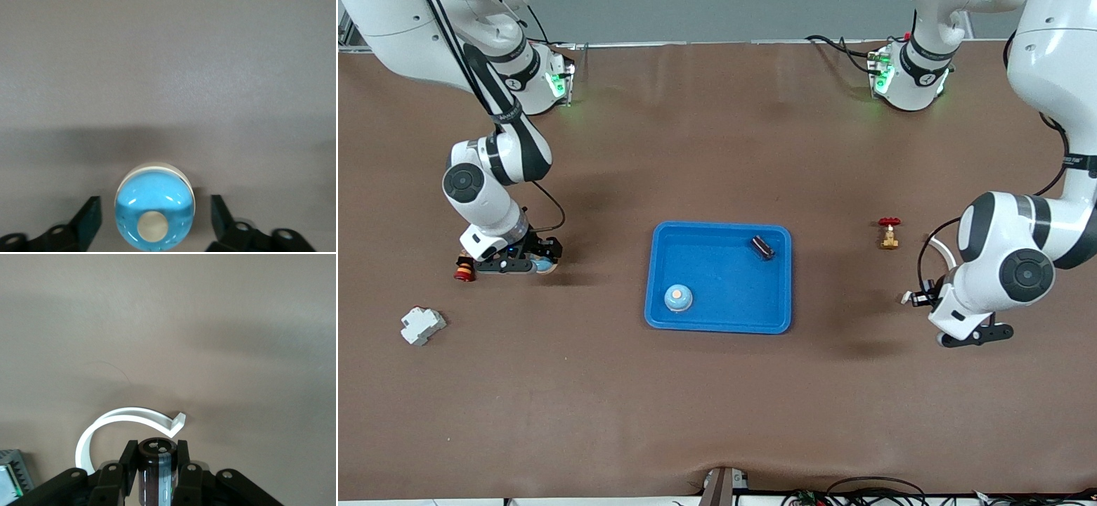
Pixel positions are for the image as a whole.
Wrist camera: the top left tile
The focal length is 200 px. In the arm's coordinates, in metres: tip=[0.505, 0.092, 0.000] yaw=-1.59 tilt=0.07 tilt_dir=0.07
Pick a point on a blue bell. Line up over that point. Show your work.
Blue bell: at (154, 210)
Where the gripper would land: (155, 200)
Offset right in the picture ~ 0.001 m
Offset up in the picture ~ 0.007 m, ignoring height (the point only appears below the landing spot because of the viewpoint)
Picture right, in the arm's axes = (cos(yaw), sin(yaw)) = (cos(-1.59), sin(-1.59)) = (-0.019, -1.000)
Picture up, in the arm's axes = (-sin(yaw), cos(yaw)) = (1.000, -0.019)
Move = offset right * picture right + offset up * picture up = 0.001 * (-0.019, -1.000) + 0.007 * (1.000, -0.019) = (0.007, -0.001) m
New position = tip + move = (0.505, 0.092) + (0.007, -0.001) = (0.512, 0.091) m
Distance to move = sqrt(0.007**2 + (-0.001)**2) = 0.007 m
Lined up before moving (within 0.02 m)? 0.007 < 0.02, so yes
